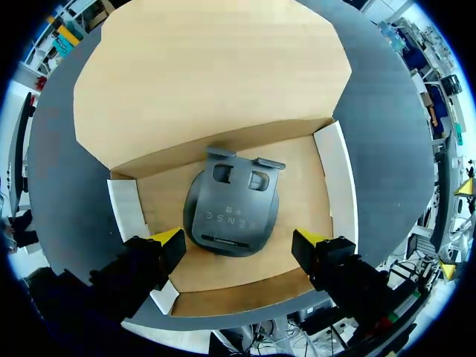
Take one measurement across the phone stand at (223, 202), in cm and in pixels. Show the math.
Physical size: about 7.9 cm
Edges: (188, 194), (277, 214)
Size in pixels = sqrt((277 - 188)^2 + (214 - 194)^2) = 91 px
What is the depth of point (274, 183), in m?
0.117
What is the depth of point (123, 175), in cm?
11.3
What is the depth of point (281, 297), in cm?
10.6
